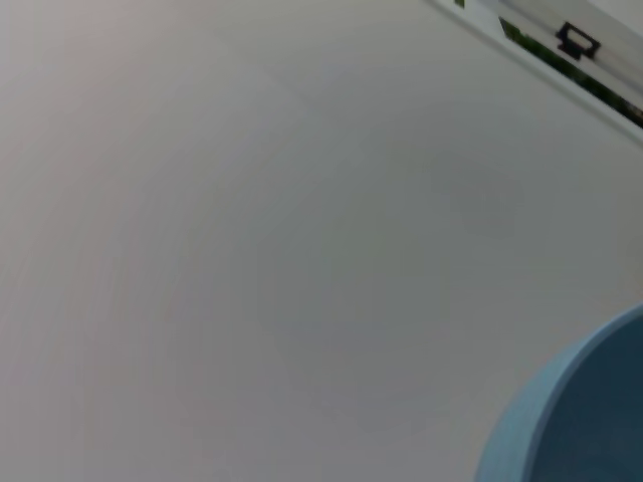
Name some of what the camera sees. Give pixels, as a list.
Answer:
- bowl (563, 423)

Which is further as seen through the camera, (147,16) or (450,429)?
(147,16)

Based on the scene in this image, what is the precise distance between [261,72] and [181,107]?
0.147m

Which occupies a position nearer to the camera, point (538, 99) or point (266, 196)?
point (266, 196)

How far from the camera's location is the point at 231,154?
585 millimetres

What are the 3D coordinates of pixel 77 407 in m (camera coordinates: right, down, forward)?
(-0.140, 0.097, 0.365)

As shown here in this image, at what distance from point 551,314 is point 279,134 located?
0.329 m

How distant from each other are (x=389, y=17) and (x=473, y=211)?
0.492 metres

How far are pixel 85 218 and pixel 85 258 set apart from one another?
0.130 feet

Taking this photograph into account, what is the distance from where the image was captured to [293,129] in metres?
0.658

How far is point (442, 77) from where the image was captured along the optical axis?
0.934 meters

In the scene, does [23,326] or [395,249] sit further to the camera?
[395,249]

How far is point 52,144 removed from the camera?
0.506m

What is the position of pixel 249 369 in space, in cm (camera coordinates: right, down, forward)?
(-4.6, 8.8, 42.9)

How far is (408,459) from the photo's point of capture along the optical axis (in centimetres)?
43.1

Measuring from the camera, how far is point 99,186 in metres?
0.492

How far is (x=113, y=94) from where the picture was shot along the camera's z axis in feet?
1.906

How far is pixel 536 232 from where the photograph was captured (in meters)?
0.712
